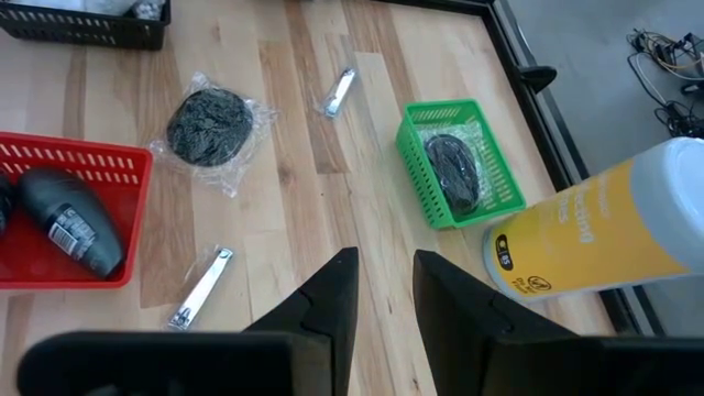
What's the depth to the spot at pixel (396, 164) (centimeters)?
Approx. 44.5 centimeters.

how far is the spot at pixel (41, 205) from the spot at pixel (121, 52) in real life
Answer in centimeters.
Approx. 20.0 centimeters.

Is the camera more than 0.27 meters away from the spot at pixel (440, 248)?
Yes.

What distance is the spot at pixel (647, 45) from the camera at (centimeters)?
Approx. 276.7 centimeters.

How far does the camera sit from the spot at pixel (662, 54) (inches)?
Approx. 109.9 inches.

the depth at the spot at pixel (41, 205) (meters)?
Approx. 0.264 meters.

